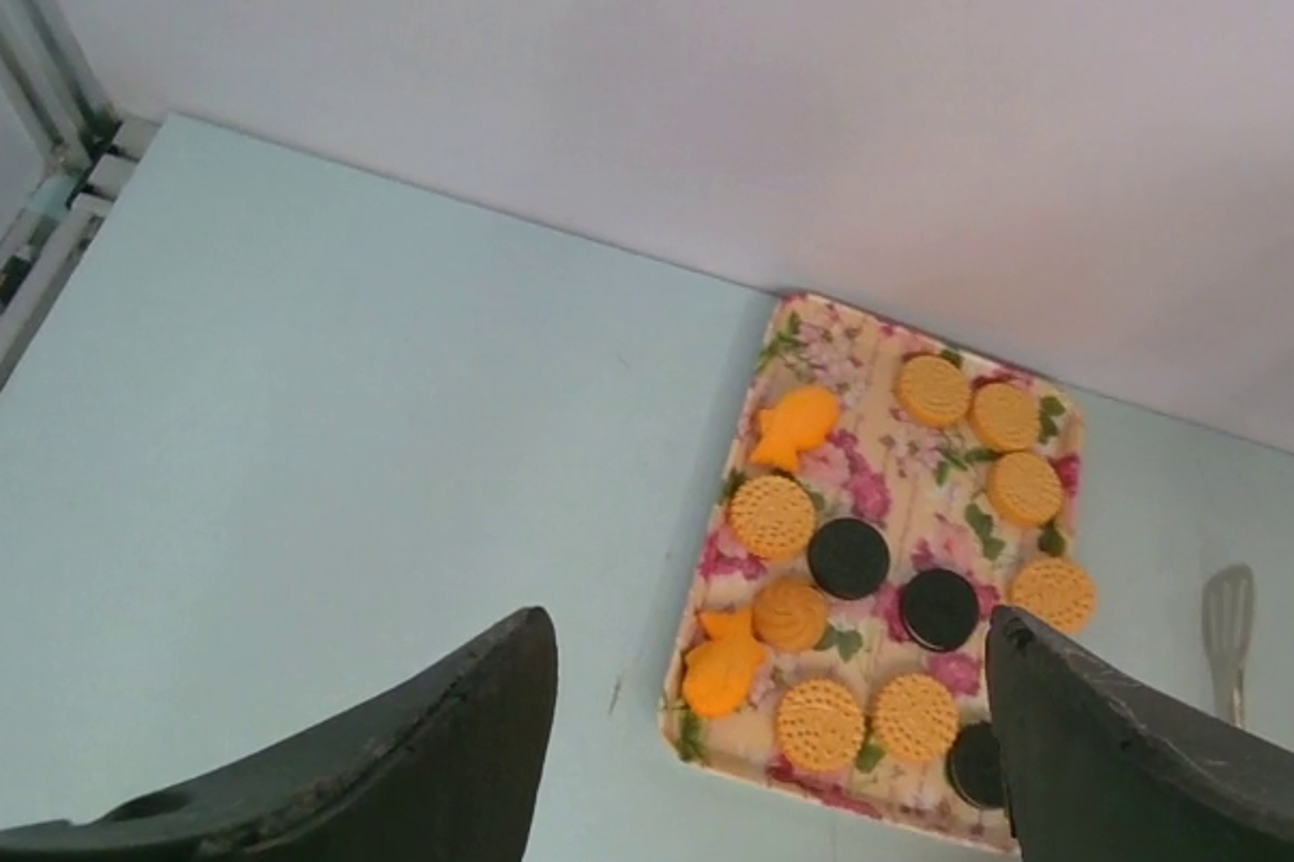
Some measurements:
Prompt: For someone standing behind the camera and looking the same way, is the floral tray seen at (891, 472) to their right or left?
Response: Right.

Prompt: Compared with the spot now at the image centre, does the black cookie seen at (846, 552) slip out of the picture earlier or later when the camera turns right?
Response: Later.

